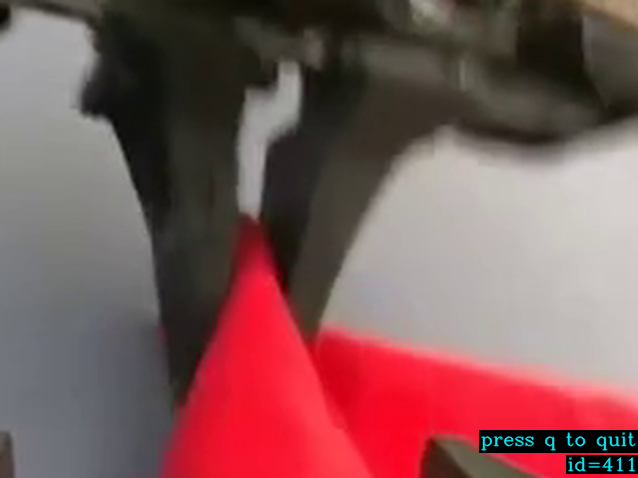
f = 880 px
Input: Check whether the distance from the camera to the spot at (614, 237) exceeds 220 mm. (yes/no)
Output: yes
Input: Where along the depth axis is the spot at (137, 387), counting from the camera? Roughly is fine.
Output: 200 mm.
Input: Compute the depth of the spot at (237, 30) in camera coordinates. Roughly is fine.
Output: Estimated at 184 mm.
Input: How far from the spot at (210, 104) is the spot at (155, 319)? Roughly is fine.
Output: Close to 65 mm.
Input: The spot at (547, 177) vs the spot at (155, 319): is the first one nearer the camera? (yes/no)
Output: no
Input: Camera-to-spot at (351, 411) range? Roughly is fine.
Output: Looks like 213 mm.
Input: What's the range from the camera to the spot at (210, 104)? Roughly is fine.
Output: Its depth is about 185 mm.
